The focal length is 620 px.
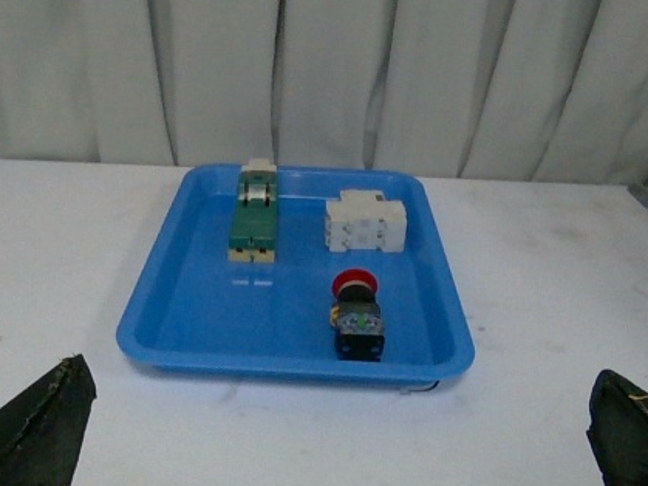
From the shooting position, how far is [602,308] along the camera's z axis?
1.852ft

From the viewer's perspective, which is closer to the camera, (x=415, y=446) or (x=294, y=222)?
(x=415, y=446)

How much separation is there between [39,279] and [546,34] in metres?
0.565

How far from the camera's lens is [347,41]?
656 millimetres

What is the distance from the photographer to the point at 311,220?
653 mm

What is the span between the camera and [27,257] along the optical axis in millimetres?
574

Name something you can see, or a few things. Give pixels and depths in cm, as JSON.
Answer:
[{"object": "button", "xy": [359, 314], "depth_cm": 47.4}]

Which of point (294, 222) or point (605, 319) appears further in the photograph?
point (294, 222)

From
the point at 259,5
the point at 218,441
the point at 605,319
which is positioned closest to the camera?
the point at 218,441

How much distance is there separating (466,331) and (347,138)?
323 millimetres

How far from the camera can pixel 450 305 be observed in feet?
1.659

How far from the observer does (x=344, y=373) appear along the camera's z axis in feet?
1.422

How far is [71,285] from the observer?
21.34 inches

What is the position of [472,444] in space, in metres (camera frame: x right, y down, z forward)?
(0.099, 0.136, 0.426)

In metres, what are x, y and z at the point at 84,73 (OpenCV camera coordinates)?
(-0.273, -0.193, 0.679)

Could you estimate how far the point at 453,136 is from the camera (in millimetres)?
727

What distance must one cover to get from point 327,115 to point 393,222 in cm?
18.2

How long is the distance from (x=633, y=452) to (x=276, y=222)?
0.516 metres
